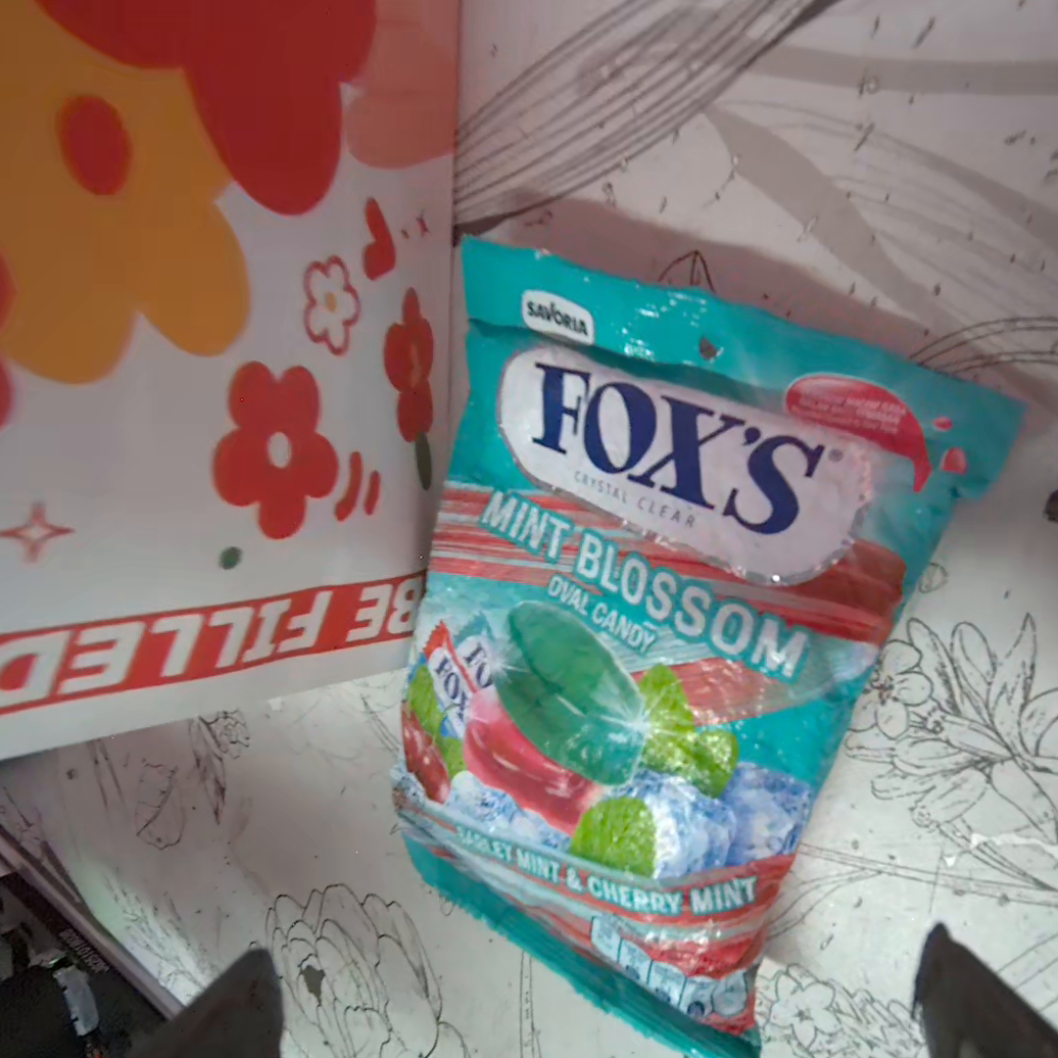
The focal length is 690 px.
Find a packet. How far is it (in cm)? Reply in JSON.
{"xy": [708, 481], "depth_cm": 14.3}
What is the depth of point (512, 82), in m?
0.196
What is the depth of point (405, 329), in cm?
18.6
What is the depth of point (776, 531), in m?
0.137
